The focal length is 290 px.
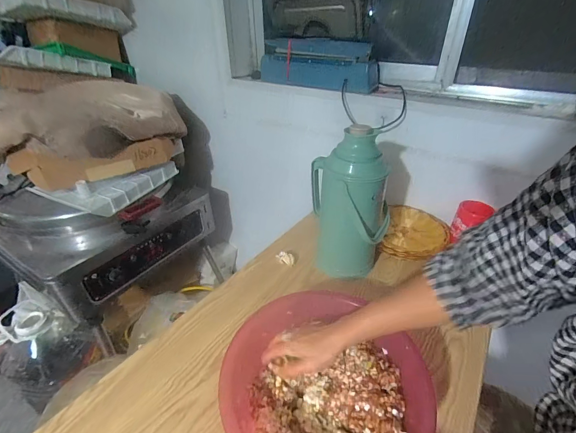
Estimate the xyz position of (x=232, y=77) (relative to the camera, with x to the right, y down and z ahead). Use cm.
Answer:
(-22.0, -55.9, 119.4)

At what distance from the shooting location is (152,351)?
625 mm

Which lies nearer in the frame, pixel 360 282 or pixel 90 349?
pixel 360 282

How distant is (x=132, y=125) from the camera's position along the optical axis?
1.01 meters

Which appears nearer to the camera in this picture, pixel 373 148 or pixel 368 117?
pixel 373 148

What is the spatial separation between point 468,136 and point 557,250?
67.1cm

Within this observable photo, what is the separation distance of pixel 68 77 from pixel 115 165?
0.59 meters

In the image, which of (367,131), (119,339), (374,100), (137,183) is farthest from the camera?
(119,339)

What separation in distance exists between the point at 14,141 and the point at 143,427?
3.020 ft

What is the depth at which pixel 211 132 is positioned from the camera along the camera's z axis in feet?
4.78

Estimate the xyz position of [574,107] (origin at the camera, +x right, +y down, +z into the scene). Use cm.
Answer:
(70.2, -26.7, 69.4)

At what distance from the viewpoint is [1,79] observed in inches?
50.45

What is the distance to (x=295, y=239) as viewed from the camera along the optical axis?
0.94m

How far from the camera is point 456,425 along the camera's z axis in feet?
1.63

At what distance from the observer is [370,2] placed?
1016 millimetres

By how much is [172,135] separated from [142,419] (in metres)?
0.97

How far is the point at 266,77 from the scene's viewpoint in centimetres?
115.1

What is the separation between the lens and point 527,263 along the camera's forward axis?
25.7cm

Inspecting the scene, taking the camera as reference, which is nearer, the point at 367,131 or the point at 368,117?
the point at 367,131

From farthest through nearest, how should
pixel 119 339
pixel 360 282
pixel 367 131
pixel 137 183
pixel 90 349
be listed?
pixel 119 339
pixel 90 349
pixel 137 183
pixel 360 282
pixel 367 131

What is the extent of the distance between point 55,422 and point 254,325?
373 mm

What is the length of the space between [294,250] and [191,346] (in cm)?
39.2

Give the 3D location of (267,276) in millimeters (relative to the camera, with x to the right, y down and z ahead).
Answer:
(-53, 161, 801)
